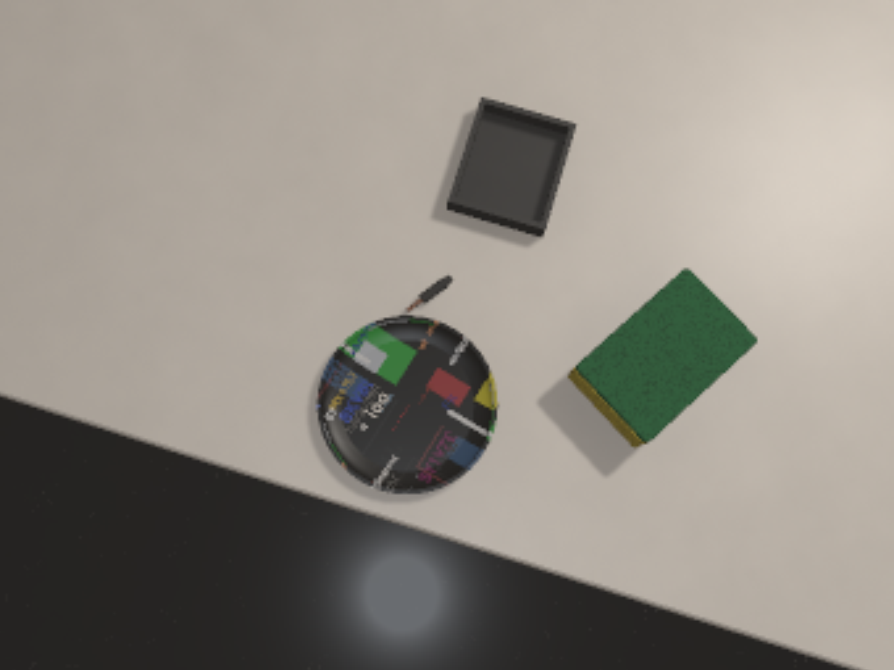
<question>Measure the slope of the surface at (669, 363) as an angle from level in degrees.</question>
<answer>0</answer>
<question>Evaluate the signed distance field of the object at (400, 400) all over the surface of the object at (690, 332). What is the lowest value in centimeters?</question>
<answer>5.5</answer>
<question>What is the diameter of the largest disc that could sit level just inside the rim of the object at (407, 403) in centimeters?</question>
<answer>12.6</answer>
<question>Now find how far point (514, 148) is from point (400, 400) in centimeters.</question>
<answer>21.9</answer>
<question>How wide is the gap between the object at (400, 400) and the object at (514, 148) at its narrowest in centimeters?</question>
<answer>9.0</answer>
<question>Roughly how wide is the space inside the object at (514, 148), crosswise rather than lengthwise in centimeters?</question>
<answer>6.8</answer>
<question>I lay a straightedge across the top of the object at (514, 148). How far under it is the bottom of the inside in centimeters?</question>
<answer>1.4</answer>
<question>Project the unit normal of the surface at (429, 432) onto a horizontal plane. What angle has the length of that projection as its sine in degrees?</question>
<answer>0</answer>
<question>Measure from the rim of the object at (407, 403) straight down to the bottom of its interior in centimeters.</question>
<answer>0.8</answer>
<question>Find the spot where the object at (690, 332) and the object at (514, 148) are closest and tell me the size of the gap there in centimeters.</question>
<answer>9.1</answer>
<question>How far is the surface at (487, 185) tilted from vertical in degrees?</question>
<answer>90</answer>
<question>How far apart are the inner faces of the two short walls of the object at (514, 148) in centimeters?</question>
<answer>8.2</answer>
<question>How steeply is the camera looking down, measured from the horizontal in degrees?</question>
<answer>77</answer>
